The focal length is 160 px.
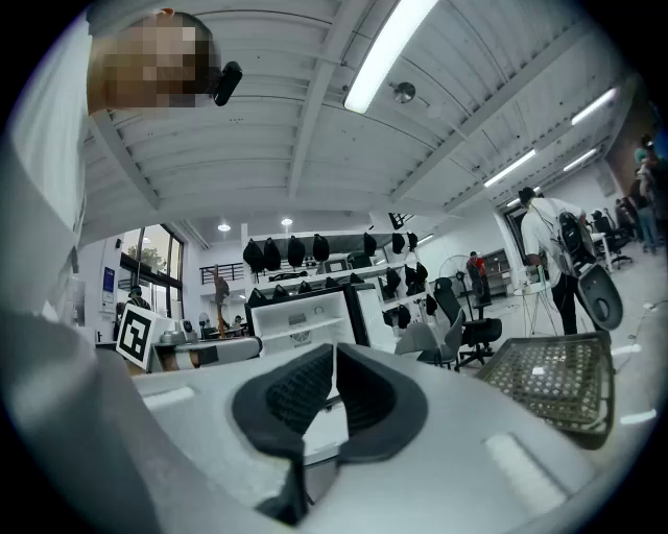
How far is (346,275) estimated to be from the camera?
1.464 m

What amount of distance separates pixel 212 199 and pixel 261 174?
76.9cm

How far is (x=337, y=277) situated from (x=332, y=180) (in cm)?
161.0

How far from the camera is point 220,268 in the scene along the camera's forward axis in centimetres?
543.6

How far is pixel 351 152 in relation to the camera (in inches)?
69.83

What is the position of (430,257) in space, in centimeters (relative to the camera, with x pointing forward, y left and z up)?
(507.5, -340.0, 31.8)

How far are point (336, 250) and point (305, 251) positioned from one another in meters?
0.679

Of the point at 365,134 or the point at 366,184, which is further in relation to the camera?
the point at 366,184

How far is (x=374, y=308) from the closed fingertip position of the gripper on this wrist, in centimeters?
81.1

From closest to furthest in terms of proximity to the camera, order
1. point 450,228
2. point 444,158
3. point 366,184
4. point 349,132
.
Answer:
point 349,132 → point 444,158 → point 366,184 → point 450,228

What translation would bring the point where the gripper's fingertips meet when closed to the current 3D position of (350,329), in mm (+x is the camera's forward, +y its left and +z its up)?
(546, -74, -221)

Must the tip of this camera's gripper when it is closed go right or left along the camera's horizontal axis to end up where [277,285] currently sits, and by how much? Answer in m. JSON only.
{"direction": "left", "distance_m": 0.451}

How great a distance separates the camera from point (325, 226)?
4.342 m

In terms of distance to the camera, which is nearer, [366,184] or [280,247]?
[280,247]

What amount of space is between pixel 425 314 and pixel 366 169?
2.192 m

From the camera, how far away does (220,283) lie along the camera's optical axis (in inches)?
47.11

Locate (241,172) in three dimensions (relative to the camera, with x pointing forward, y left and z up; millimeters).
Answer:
(1609, 1152, 1158)

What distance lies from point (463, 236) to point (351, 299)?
5.170 meters

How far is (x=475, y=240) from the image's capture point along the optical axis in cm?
363.2

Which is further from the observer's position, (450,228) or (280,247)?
(450,228)

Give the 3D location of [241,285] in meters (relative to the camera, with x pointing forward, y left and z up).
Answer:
(5.335, 3.470, -0.718)

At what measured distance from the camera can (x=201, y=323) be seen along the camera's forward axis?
14.249ft

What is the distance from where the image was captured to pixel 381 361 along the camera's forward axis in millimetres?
80

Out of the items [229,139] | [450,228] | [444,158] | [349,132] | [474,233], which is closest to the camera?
[229,139]

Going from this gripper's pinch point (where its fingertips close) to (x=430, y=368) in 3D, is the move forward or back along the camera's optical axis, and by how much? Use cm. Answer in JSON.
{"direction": "back", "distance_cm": 4.0}

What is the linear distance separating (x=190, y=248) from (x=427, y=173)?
7.541 m

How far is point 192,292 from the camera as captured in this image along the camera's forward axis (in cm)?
454.2
